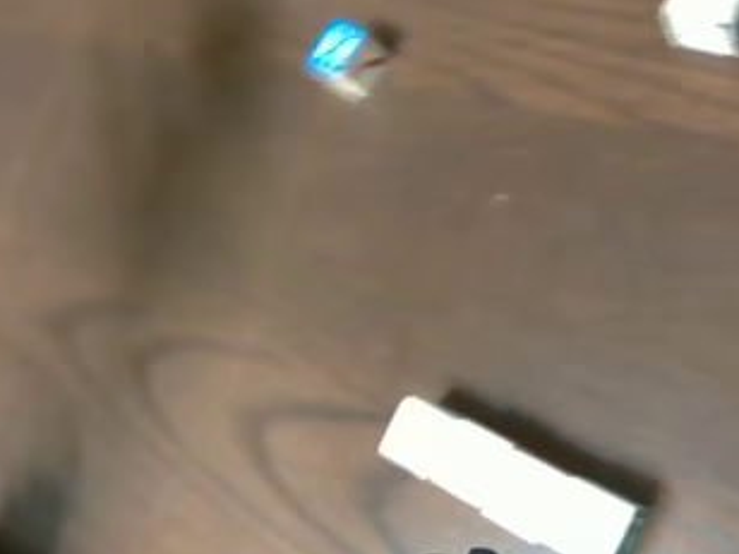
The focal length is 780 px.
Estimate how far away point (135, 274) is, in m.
0.537
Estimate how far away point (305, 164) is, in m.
0.488
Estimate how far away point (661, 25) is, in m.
0.396
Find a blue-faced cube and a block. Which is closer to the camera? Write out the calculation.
Blue-faced cube: pixel (346, 58), depth ≈ 44.9 cm
Block: pixel (709, 10), depth ≈ 35.3 cm
Comparison: 35.3 < 44.9
Closer: block
